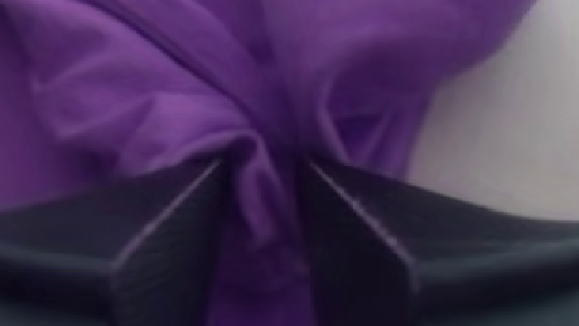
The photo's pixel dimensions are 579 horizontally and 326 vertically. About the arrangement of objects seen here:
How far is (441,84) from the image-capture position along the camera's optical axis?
0.379ft

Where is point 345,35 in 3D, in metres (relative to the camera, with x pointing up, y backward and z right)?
(0.030, -0.109, 0.014)

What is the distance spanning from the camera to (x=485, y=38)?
10.8cm

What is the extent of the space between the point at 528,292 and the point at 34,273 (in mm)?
49

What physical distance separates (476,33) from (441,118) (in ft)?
0.08

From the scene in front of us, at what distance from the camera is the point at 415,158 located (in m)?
0.12

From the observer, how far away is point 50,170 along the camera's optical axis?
5.58 inches

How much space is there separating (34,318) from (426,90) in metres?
0.10

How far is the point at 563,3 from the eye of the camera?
11.0 centimetres

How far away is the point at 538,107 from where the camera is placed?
0.11 m

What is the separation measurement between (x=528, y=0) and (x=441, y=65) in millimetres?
30

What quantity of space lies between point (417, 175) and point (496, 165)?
0.02 m

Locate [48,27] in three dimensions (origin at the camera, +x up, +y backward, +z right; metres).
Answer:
(0.039, -0.129, -0.076)

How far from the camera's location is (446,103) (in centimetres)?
11.7

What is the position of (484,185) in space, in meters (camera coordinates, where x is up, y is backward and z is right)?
(-0.008, -0.113, 0.049)

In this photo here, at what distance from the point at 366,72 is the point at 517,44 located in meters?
0.04

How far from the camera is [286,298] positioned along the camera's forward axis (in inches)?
4.82

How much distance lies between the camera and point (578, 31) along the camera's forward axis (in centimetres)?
10.8
